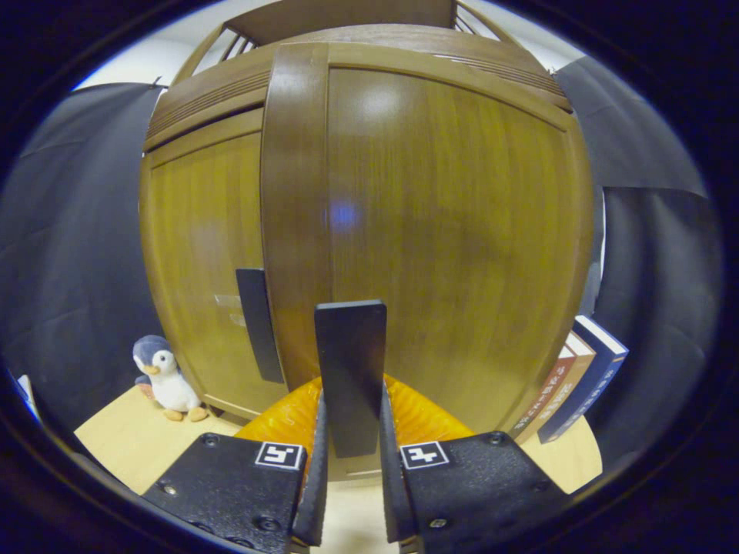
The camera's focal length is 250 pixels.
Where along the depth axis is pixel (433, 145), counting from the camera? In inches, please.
5.8in.
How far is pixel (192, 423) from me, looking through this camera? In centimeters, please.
35.0cm.
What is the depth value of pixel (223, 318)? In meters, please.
0.260m.
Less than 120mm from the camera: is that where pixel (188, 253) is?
No.
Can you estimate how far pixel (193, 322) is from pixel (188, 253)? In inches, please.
4.4in.
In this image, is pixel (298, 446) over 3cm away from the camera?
Yes.
